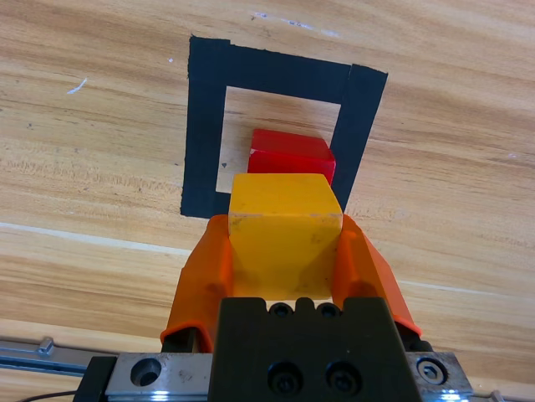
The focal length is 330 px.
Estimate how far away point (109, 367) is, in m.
0.08
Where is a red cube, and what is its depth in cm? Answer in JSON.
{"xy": [291, 154], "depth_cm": 14.9}
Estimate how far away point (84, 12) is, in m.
0.16
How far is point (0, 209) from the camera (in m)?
0.21
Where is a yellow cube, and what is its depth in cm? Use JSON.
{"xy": [284, 234], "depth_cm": 12.4}
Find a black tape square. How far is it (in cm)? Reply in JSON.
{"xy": [202, 126], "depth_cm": 18.3}
